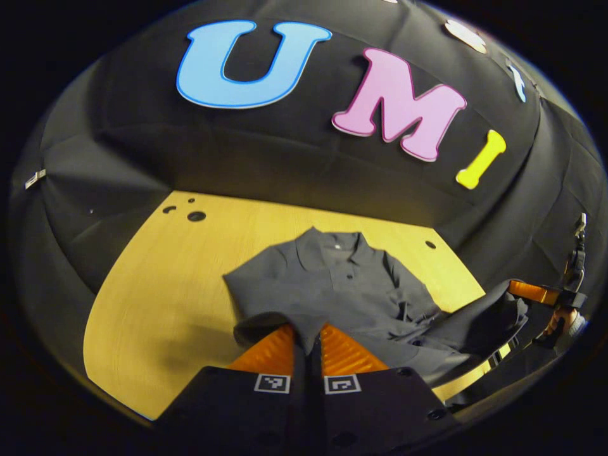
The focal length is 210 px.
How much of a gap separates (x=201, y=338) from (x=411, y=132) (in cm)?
70.8

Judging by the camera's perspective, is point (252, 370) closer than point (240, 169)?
Yes

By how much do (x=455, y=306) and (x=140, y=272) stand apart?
0.811 meters

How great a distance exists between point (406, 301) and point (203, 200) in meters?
0.646

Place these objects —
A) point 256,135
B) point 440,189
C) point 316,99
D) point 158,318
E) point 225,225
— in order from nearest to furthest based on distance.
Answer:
point 158,318 → point 316,99 → point 256,135 → point 225,225 → point 440,189

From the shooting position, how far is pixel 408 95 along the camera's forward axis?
0.362 metres

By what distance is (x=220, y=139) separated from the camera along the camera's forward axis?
440mm

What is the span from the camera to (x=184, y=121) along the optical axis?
0.371m

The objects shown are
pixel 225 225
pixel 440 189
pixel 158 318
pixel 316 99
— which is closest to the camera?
pixel 158 318

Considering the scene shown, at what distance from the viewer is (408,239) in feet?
2.179

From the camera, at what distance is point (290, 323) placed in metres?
0.126

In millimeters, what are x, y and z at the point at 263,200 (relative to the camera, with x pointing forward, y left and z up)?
(641, 132, 101)

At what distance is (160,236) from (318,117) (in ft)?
1.677

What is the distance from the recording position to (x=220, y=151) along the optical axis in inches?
18.46

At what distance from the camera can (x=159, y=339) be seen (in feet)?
0.708

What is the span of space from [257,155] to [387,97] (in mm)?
380

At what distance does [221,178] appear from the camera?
555mm

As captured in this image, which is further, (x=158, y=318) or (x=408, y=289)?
(x=408, y=289)

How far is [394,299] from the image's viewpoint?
0.373 m

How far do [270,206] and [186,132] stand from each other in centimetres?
36.7

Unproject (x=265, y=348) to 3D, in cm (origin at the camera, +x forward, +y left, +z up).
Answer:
(9.4, 2.3, -7.7)

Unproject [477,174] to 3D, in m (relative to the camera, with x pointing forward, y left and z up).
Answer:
(0.541, -0.662, 0.241)

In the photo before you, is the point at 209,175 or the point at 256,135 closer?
the point at 256,135
